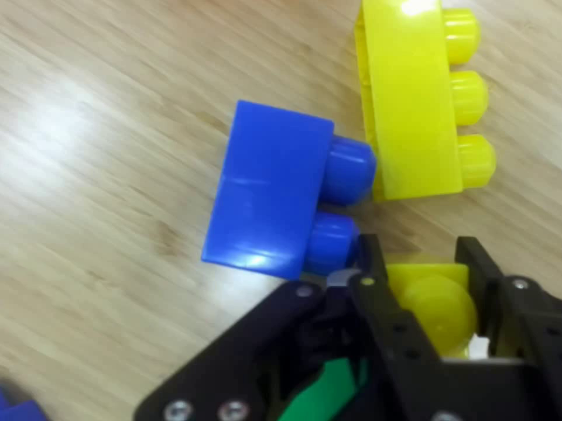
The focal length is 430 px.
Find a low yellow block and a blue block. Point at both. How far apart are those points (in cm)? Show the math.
Low yellow block: pixel (414, 105), depth ≈ 19.5 cm
Blue block: pixel (267, 193), depth ≈ 16.4 cm
Difference across the image ≈ 7.4 cm
Depth difference = 19.5 - 16.4 = 3.1 cm
Straight-line distance = √(difference across the image² + depth difference²) = √(7.4² + 3.1²) = 8.0 cm
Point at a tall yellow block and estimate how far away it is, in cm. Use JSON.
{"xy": [439, 313], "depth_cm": 13.8}
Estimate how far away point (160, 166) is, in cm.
21.6
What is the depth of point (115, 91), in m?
0.215
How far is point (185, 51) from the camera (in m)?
0.218
